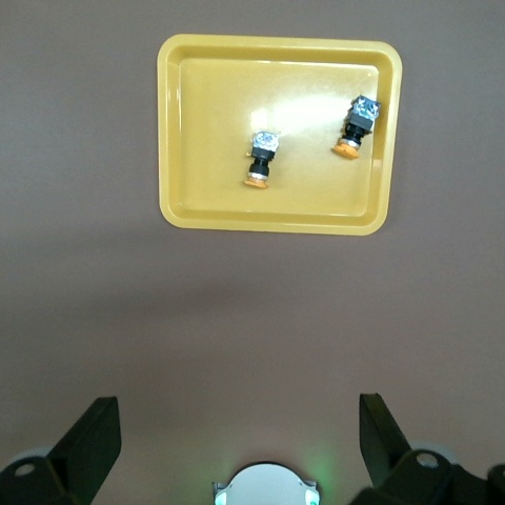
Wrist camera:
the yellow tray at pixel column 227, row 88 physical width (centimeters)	33
